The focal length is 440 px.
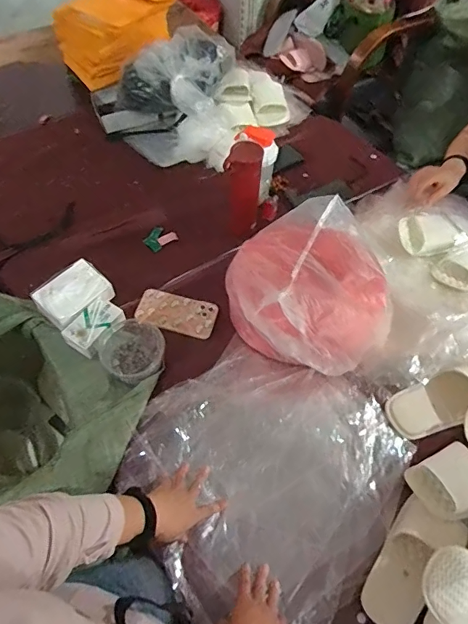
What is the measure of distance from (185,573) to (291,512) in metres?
0.185

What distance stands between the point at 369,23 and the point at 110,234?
1341 mm

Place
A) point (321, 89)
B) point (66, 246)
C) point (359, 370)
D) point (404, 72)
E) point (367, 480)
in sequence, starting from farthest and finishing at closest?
point (404, 72)
point (321, 89)
point (66, 246)
point (359, 370)
point (367, 480)

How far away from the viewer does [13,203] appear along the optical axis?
3.291 feet

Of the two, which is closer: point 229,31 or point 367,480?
point 367,480

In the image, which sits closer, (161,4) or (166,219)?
(166,219)

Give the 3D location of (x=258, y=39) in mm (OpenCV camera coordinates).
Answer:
(101, -1123, 1831)

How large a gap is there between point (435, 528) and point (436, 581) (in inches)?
4.29

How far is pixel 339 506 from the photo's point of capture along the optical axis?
2.326 ft

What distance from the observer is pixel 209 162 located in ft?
3.773

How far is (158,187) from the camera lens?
1.103 meters

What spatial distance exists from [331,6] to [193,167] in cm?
103.4

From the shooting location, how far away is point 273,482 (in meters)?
0.711

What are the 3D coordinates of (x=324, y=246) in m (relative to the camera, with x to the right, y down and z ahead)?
(0.165, -0.120, 0.810)

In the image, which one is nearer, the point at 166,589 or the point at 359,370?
the point at 166,589

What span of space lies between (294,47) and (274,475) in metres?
1.701

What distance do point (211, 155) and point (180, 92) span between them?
169 millimetres

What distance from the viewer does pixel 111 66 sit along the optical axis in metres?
1.238

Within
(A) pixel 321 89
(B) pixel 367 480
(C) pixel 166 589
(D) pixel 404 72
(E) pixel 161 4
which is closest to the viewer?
(C) pixel 166 589

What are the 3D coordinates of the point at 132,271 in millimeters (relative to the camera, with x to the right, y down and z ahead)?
(-216, -87, 948)

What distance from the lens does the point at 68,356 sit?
851mm

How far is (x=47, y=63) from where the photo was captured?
134.1cm

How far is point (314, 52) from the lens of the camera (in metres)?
1.740
